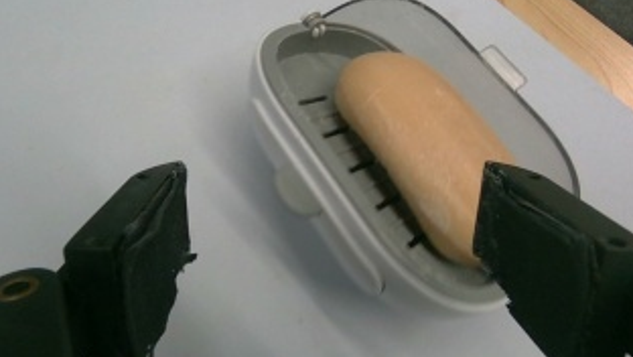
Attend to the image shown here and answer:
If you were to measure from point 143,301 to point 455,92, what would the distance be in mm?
137

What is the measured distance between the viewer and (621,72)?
0.269 m

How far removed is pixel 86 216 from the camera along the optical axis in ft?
0.617

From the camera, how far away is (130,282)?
0.068 m

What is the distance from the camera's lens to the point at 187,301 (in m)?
0.179

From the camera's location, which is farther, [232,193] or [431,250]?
[232,193]

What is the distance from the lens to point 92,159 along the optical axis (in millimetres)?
198

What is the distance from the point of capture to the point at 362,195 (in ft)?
0.498

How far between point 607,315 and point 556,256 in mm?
11

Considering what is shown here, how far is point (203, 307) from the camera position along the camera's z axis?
179 mm

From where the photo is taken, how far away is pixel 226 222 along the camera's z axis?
193 mm

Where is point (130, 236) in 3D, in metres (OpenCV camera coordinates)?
(-0.030, 0.009, 0.070)

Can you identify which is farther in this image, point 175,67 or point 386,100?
point 175,67

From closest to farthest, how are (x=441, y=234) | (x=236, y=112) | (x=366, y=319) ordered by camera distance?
(x=441, y=234), (x=366, y=319), (x=236, y=112)

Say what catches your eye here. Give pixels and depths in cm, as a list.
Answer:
- grey oval soap dish (313,197): 15.4 cm

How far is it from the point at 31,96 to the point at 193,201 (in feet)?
0.325

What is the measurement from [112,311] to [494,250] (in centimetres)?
7.2

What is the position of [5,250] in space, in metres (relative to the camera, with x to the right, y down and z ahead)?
(-0.131, 0.030, 0.180)
